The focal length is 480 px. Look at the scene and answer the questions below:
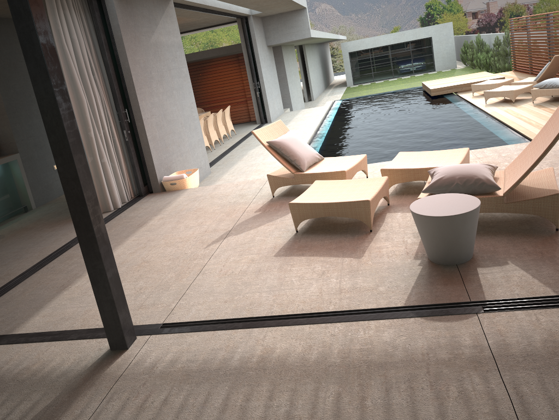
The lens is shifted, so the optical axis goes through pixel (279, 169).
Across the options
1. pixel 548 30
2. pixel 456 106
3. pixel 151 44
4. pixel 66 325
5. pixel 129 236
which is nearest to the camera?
pixel 66 325

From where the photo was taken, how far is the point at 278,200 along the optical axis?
18.5 feet

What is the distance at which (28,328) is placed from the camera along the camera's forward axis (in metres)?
3.59

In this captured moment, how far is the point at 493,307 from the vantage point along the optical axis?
2.74 metres

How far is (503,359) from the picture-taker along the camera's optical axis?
2301 millimetres

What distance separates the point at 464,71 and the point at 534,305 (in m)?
25.9

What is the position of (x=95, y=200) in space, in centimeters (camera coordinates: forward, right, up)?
(289, -110, -19)

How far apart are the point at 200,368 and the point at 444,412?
1301 millimetres

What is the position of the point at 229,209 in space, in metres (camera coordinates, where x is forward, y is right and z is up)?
(5.66, -0.59, -0.47)

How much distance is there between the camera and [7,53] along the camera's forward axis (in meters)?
7.48

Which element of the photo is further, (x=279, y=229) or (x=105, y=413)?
(x=279, y=229)

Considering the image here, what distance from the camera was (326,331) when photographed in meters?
2.80

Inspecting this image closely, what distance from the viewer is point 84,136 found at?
631 cm

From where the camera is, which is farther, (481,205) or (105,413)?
(481,205)

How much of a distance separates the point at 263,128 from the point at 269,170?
9.04 feet

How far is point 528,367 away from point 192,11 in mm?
10438

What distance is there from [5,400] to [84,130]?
412cm

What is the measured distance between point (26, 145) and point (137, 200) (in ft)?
7.44

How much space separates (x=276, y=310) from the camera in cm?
318

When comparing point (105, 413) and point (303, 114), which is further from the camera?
point (303, 114)

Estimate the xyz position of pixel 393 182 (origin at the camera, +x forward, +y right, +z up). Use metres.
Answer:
(4.99, 1.18, -0.14)

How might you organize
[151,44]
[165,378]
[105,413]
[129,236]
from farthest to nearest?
1. [151,44]
2. [129,236]
3. [165,378]
4. [105,413]

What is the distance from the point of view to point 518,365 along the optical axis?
2.24m
